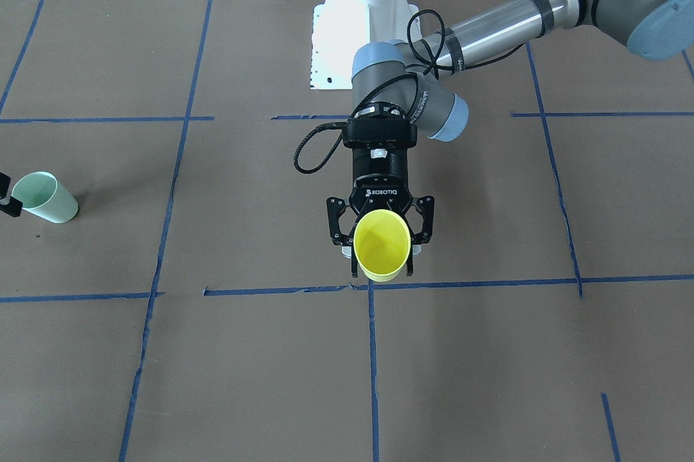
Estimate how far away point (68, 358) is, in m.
0.762
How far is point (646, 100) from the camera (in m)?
1.058
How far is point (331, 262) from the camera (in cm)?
84.9
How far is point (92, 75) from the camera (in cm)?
101.0
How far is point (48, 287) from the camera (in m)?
0.810
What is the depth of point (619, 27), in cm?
71.5
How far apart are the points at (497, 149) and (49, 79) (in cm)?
102.2
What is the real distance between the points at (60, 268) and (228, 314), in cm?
32.7
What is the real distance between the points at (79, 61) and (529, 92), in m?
1.048
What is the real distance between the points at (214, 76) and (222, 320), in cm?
57.6
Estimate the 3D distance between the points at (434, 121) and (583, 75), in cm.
60.2
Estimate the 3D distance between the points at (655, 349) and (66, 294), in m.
1.079
